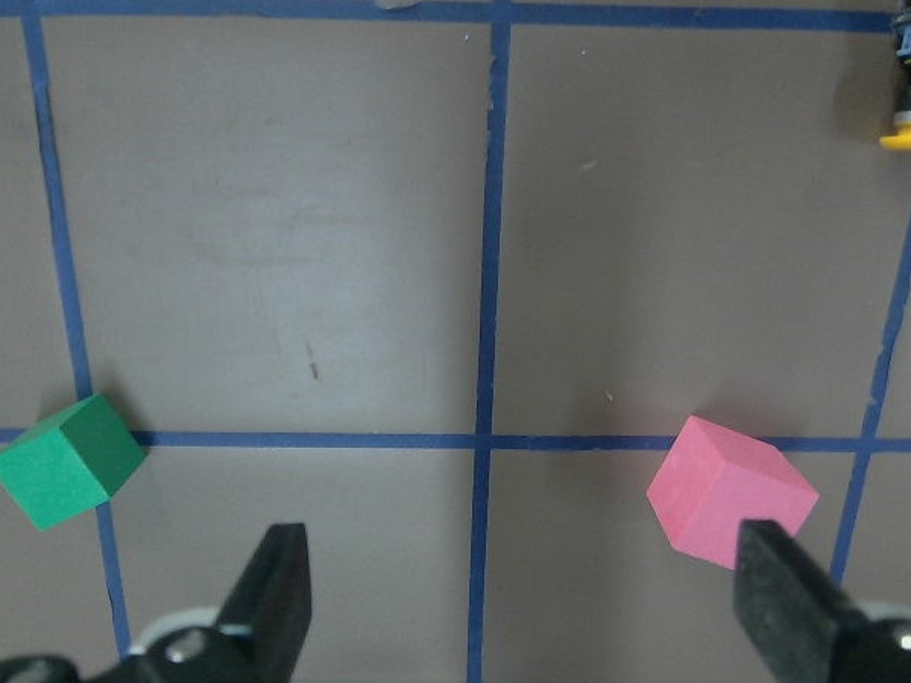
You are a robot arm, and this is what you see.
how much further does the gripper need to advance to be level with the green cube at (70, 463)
About 211 millimetres
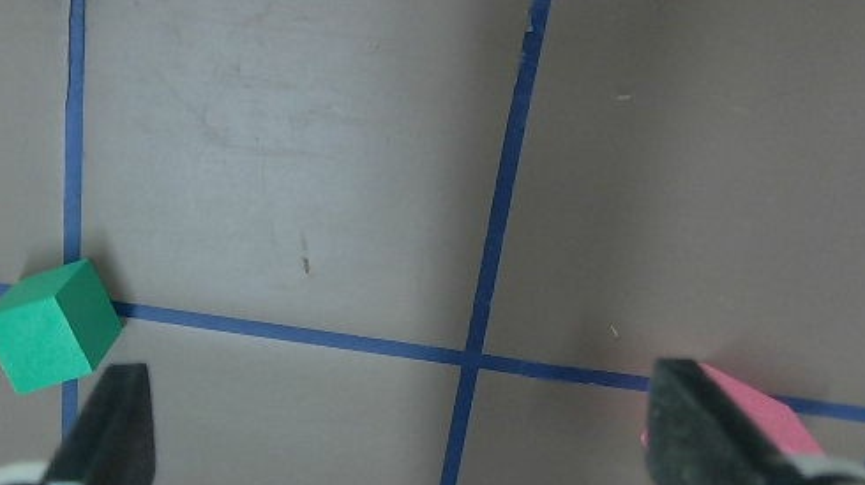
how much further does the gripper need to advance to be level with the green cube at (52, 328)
About 265 millimetres
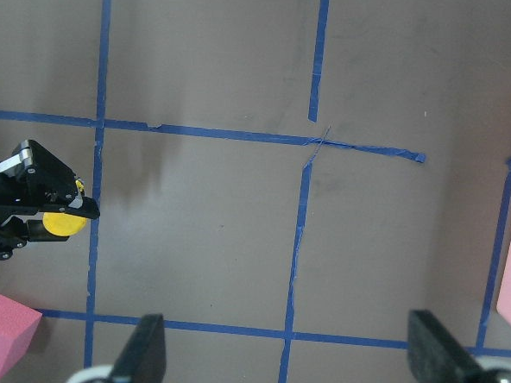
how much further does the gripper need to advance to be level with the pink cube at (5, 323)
About 270 millimetres
